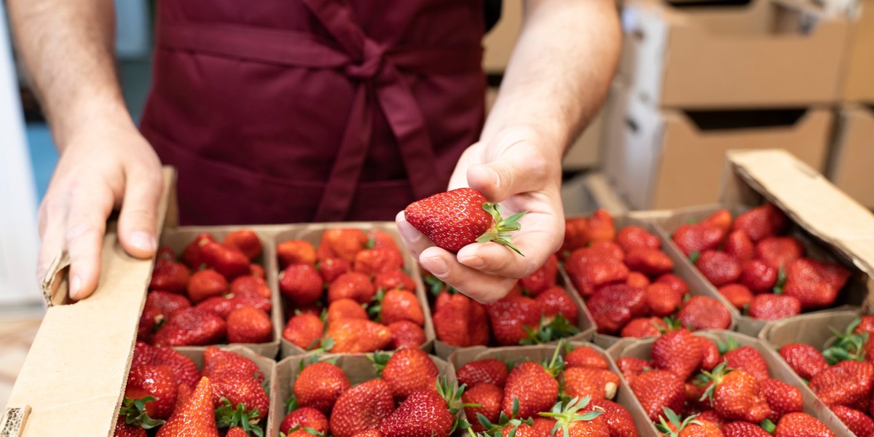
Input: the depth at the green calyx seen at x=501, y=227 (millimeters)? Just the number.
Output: 703
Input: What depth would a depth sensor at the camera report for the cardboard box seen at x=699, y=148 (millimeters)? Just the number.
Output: 1508
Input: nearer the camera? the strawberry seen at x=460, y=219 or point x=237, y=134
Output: strawberry seen at x=460, y=219
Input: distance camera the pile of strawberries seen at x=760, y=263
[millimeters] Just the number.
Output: 895
